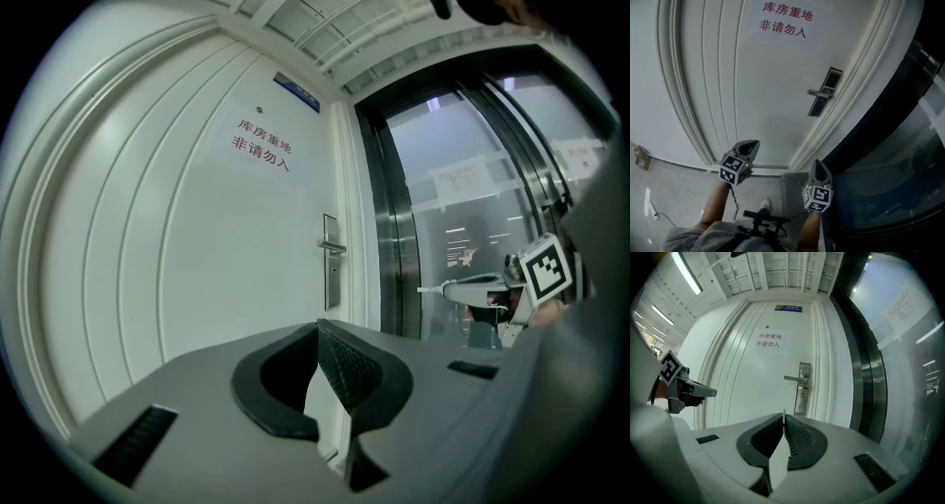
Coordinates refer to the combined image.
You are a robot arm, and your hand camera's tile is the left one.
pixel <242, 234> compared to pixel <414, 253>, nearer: pixel <242, 234>
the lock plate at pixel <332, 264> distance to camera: 52cm
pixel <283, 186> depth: 42cm
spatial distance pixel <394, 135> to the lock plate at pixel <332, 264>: 118cm
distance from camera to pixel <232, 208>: 31cm
